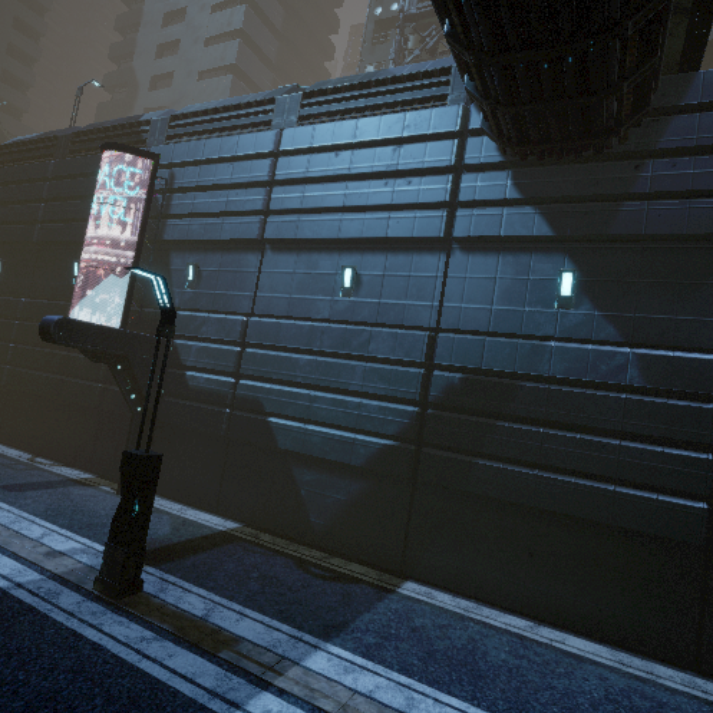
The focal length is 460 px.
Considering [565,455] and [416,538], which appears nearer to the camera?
[565,455]

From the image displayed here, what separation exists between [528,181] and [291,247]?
22.6 feet

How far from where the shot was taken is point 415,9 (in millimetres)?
27079

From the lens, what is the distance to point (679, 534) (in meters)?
8.15

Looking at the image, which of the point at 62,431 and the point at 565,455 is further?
the point at 62,431

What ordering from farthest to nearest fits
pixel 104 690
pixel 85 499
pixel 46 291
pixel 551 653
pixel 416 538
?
pixel 46 291
pixel 85 499
pixel 416 538
pixel 551 653
pixel 104 690

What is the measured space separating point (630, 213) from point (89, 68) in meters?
93.6

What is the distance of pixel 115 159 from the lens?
18447 mm

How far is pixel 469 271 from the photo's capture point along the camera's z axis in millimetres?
11161

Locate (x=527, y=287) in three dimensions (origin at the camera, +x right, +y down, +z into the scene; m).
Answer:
(4.00, -1.60, 10.43)

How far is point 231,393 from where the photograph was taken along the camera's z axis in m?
14.0

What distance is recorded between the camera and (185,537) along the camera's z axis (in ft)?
38.2

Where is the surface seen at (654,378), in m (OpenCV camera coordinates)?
(5.98, 0.43, 8.72)

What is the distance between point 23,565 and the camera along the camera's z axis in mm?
9110

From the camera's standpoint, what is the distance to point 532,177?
34.6 ft

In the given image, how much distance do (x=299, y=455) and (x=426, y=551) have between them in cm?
428

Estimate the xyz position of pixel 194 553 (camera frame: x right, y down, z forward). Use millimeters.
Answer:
(-3645, 4485, 10687)

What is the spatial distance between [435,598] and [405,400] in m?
4.47

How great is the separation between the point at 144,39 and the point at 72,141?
31345 mm

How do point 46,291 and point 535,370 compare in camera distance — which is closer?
point 535,370

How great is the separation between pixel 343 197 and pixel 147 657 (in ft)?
36.5

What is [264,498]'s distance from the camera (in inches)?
515

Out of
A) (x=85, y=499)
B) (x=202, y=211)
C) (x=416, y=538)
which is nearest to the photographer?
(x=416, y=538)
